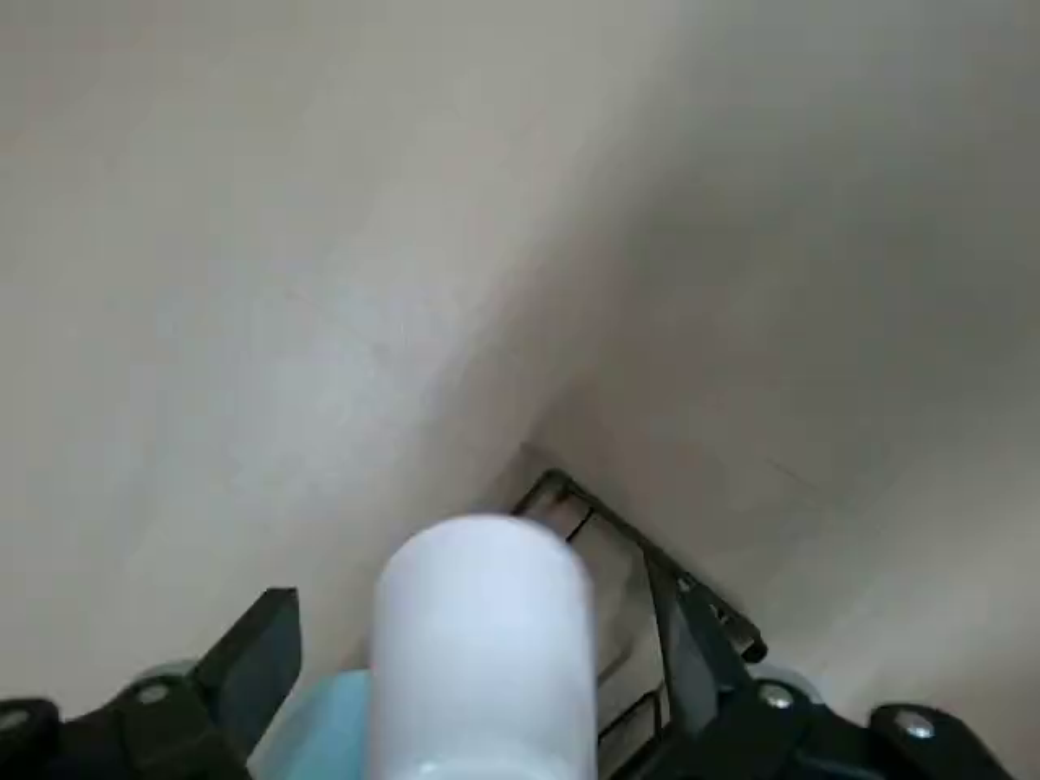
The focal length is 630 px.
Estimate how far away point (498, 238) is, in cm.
27.9
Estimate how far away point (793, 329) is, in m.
0.275
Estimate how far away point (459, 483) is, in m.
0.302
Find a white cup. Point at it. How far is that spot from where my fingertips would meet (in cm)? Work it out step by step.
Where the fingertips would meet: at (489, 603), depth ≈ 15.6 cm
White cup: at (481, 634), depth ≈ 15.2 cm
Ahead = object depth - fingertip depth = 15.2 - 15.6 = -0.4 cm
Right of the fingertips ≈ -0.2 cm
Down from the fingertips ≈ 0.6 cm
Distance = √(ahead² + right² + down²) = √((-0.4)² + (-0.2)² + 0.6²) = 0.7 cm
